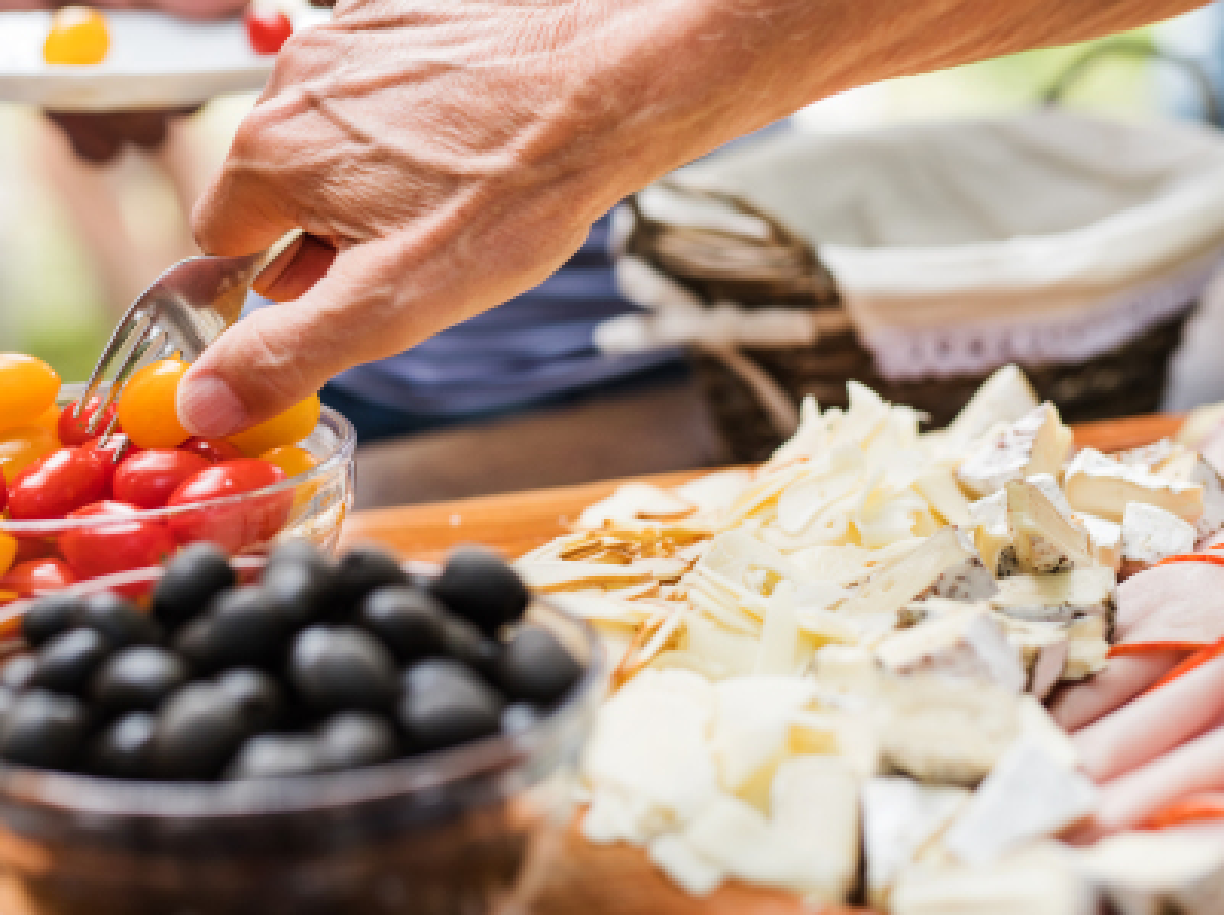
The camera is separated from the white plate at x=25, y=71 by 704 mm.
The scene depth at the wicker basket at x=837, y=340 is 830 mm.
As the crow flies, the white plate at x=25, y=71 to the cherry tomato at x=114, y=541 is 244 mm.
